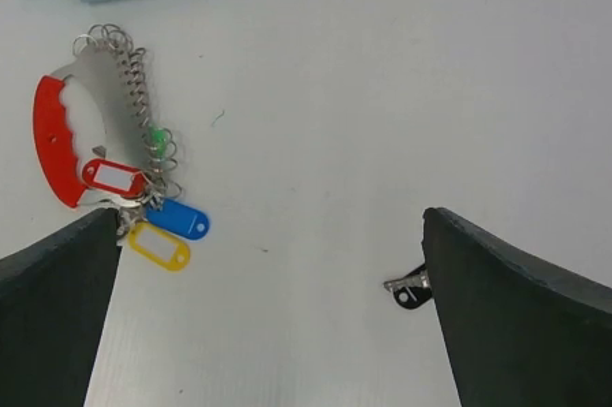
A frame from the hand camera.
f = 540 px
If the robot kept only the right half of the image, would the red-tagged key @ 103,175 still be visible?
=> No
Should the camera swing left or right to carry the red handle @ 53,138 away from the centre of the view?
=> Right
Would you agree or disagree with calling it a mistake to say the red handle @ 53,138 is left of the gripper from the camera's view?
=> Disagree
